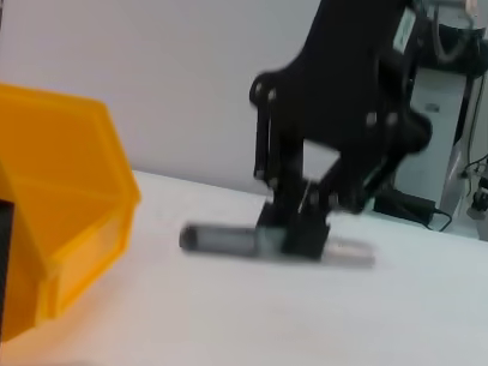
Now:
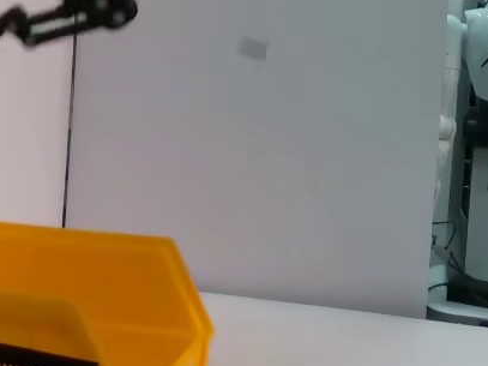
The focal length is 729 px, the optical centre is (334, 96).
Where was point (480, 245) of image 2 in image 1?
[411, 162]
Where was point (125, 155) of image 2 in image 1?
[60, 23]
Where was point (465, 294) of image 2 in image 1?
[391, 206]
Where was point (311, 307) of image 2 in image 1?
[241, 193]
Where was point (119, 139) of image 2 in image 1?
[54, 6]
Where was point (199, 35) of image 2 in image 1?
out of view
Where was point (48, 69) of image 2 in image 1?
out of view
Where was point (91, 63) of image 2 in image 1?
out of view
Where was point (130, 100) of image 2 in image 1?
out of view
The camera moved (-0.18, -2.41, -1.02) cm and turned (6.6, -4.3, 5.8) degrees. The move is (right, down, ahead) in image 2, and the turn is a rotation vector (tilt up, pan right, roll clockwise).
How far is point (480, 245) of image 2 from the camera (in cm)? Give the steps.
In image 1: (411, 162)
Lens distortion: small
Corrected for the turn = (411, 162) rotated by (-6.6, 4.3, -5.8) degrees = (479, 238)
Parallax in y = 238 − 245 = -7 px, too small to triangulate
Depth ≈ 246.9 cm
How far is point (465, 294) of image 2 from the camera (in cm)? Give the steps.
In image 1: (391, 206)
Lens distortion: small
Corrected for the turn = (391, 206) rotated by (-6.6, 4.3, -5.8) degrees = (464, 286)
Parallax in y = 286 − 294 = -8 px, too small to triangulate
Depth ≈ 240.3 cm
